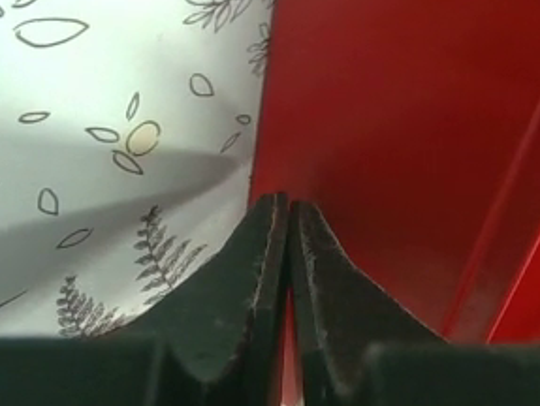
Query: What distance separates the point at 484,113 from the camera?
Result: Approx. 11.1cm
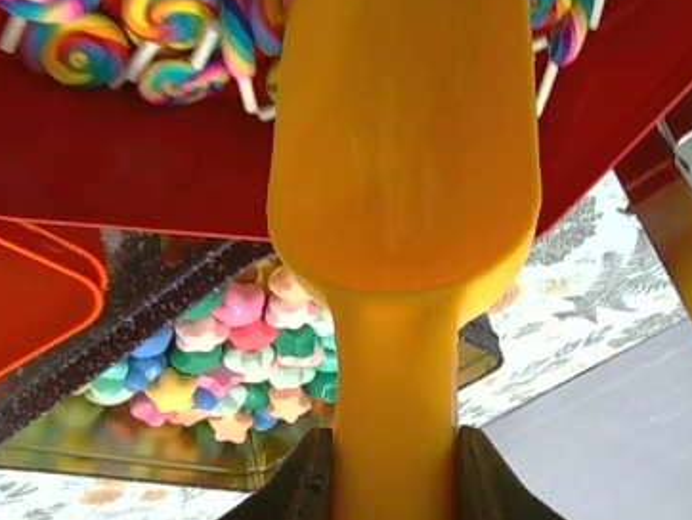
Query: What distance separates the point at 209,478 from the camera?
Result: Approx. 41.0cm
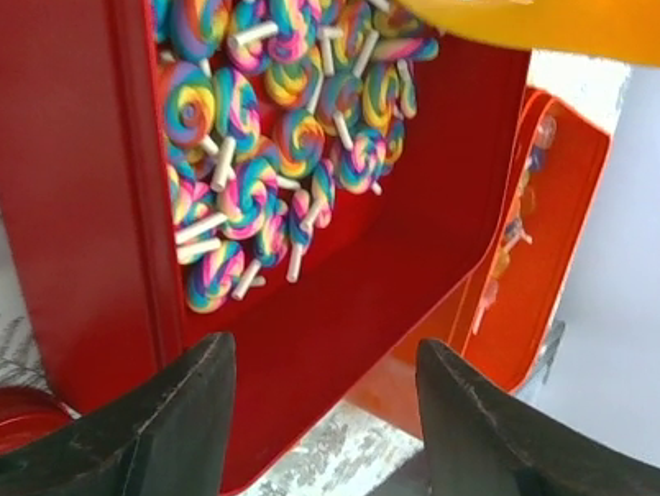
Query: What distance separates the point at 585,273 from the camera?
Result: Approx. 81.4cm
